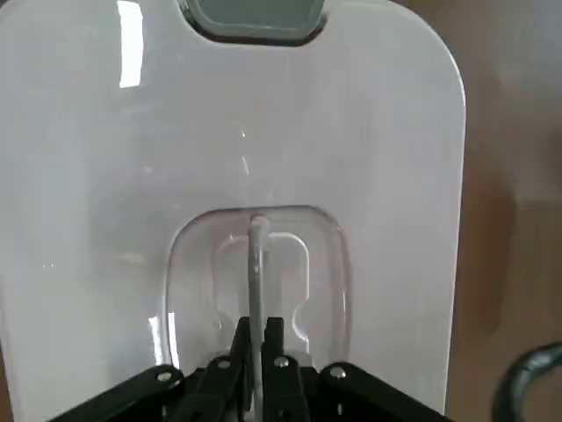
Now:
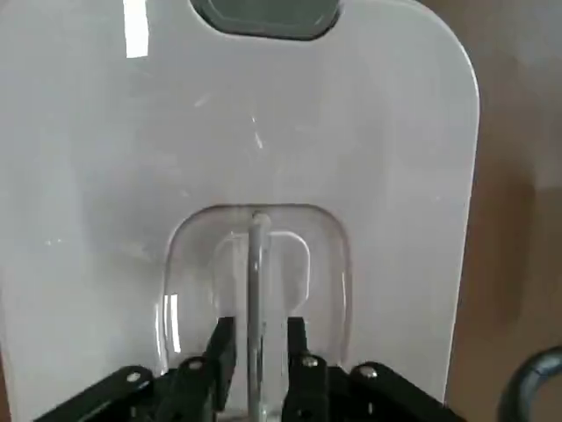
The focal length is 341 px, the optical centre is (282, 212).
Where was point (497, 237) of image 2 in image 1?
[480, 249]
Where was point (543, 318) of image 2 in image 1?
[525, 326]
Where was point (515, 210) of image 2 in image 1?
[497, 222]
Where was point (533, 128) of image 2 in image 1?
[513, 144]
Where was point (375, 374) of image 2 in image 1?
on the gripper
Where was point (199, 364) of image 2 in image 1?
on the gripper
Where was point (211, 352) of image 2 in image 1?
on the gripper
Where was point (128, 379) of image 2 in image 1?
on the gripper
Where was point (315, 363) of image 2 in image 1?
on the gripper
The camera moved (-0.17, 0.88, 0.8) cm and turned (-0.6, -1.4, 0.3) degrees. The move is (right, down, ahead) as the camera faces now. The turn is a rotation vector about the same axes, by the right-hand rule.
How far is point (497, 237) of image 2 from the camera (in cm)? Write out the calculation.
Same point in image 1: (480, 249)
Lens distortion: small
With the camera's turn undone = (480, 249) rotated by (0.6, 1.4, -0.3) degrees = (491, 245)
Shift in y = 245 - 237 = 8 px, too small to triangulate
Estimated depth ~ 38.3 cm
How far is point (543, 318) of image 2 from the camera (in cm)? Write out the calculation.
Same point in image 1: (525, 326)
Lens distortion: small
With the camera's turn undone = (525, 326) rotated by (0.6, 1.4, -0.3) degrees = (538, 323)
Shift in x = 538 - 543 = -5 px, too small to triangulate
Estimated depth ~ 42.3 cm
